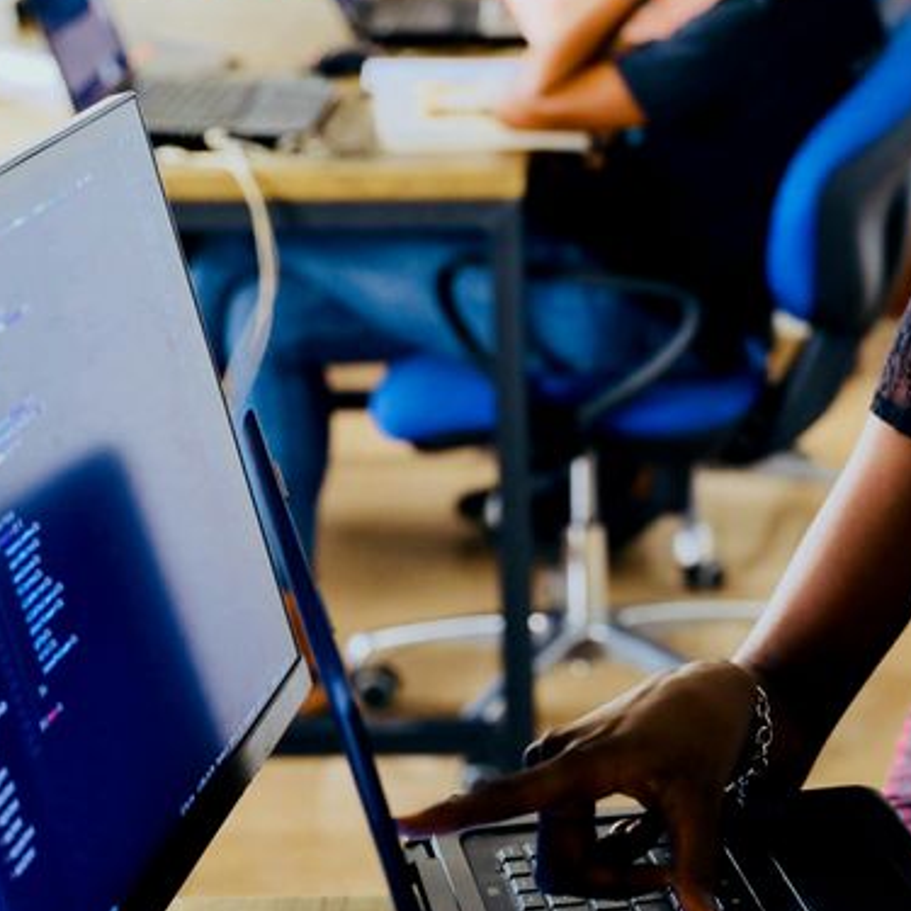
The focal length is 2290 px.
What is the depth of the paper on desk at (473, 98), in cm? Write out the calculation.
Opposite edges: (373, 137), (588, 135)
Real size ≈ 23.2 cm
Apparent size = sqrt((588 - 373)^2 + (137 - 135)^2) = 215 px
Distance from the camera = focal length * real size / apparent size = 2290 * 23.2 / 215 = 247.1 cm
